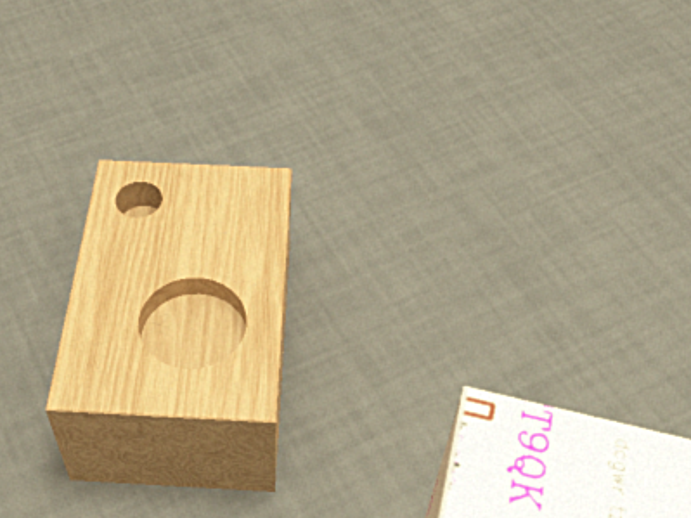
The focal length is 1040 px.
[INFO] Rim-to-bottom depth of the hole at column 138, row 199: 1.4 cm
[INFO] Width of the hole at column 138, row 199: 1.8 cm
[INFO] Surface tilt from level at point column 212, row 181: 0 deg
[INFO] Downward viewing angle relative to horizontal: 53 deg
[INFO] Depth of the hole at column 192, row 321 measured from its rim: 1.0 cm
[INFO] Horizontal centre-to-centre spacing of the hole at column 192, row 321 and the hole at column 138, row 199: 5.9 cm
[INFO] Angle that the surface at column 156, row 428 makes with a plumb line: 0 deg
